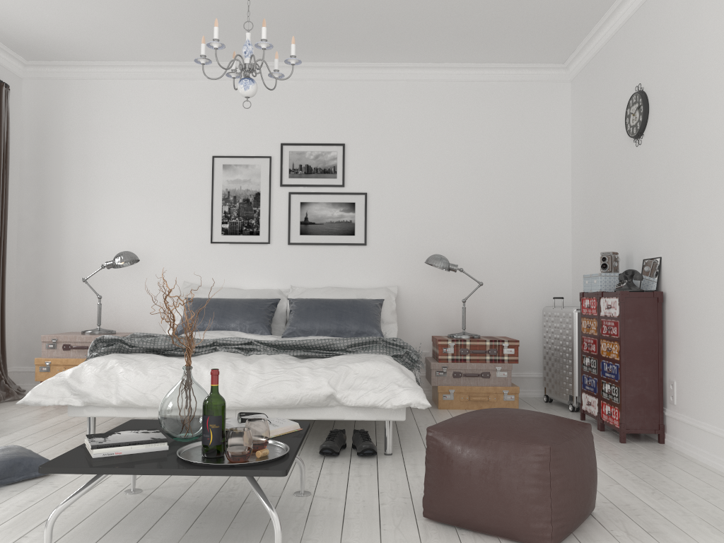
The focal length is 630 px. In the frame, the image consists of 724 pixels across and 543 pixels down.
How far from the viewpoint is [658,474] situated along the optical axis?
317 cm

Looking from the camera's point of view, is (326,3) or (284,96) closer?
(326,3)

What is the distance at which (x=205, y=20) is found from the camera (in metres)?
4.88

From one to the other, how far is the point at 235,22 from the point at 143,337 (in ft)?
8.41

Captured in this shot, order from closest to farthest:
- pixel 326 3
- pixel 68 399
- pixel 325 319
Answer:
1. pixel 68 399
2. pixel 326 3
3. pixel 325 319

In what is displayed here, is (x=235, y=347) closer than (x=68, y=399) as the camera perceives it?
No

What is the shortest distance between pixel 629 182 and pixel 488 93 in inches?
72.2

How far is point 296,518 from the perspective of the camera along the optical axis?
8.13 ft

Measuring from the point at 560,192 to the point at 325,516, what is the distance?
416cm

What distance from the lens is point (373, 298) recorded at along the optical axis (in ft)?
17.9

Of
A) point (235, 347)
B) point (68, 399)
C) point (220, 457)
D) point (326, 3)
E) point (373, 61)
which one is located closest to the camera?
point (220, 457)

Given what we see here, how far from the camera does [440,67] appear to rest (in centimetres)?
575

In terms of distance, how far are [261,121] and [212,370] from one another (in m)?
4.02

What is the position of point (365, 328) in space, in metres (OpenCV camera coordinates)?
(0.03, 0.46, 5.02)

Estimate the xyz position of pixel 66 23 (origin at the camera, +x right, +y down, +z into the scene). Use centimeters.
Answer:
(-234, -197, 497)

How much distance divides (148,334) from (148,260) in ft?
6.14

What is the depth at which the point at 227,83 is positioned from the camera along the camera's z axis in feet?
19.1

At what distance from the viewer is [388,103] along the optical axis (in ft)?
19.0

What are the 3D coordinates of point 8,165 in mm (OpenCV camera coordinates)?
(-3073, -920, 5455)

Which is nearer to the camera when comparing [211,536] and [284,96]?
[211,536]

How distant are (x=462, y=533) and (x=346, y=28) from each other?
13.1 feet

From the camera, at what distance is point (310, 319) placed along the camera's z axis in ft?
16.6

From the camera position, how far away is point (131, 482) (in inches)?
110
